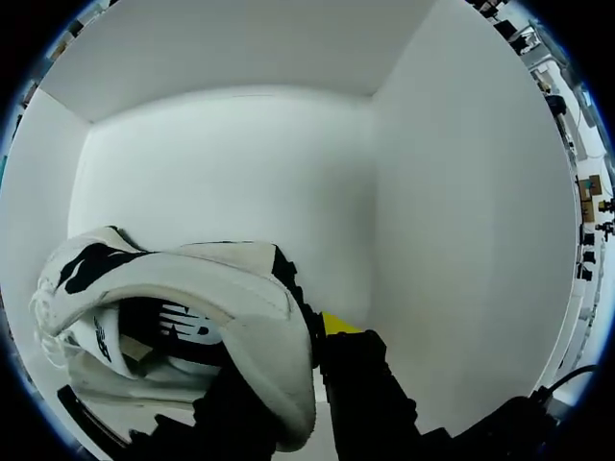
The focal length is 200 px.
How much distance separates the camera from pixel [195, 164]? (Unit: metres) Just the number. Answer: 0.142
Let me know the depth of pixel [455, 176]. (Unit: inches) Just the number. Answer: 2.8
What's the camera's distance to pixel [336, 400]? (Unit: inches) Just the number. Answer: 2.1
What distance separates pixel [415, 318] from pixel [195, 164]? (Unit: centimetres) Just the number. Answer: 19.0
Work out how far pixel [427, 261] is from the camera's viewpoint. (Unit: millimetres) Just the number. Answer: 92
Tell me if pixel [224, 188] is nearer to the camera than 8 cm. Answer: nope
